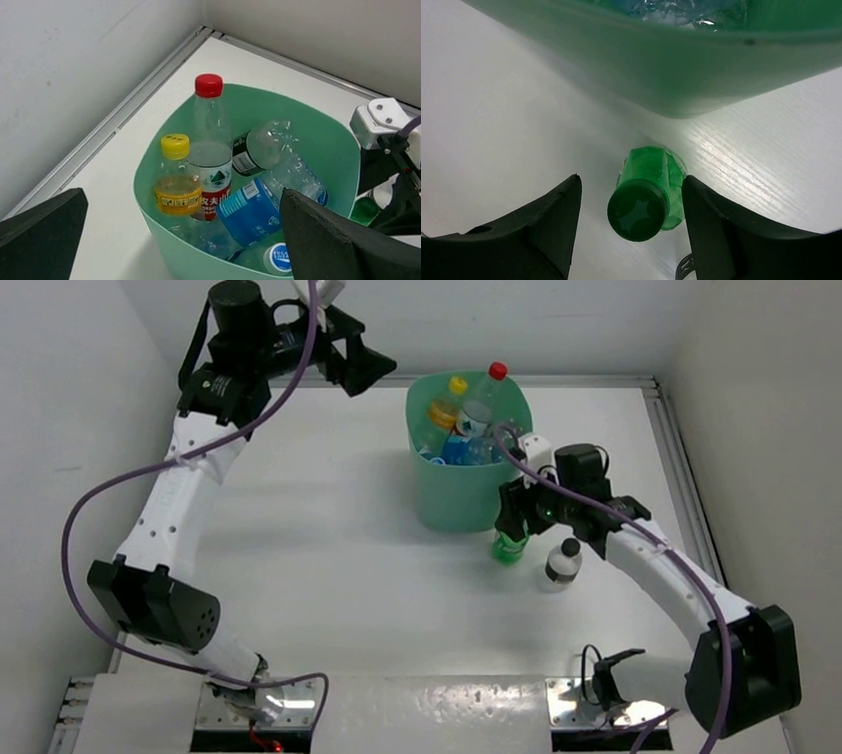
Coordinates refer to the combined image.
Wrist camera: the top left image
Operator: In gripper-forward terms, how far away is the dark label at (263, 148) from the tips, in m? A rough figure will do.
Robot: 0.19
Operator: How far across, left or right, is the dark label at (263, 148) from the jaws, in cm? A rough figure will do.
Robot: right 9
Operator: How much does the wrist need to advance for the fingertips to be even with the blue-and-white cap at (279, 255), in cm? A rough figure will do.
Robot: 6
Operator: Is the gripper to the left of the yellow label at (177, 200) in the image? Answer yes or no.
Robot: No.
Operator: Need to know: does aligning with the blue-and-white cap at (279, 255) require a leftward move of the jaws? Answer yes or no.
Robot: No.
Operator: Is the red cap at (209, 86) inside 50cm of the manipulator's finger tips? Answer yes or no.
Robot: Yes.
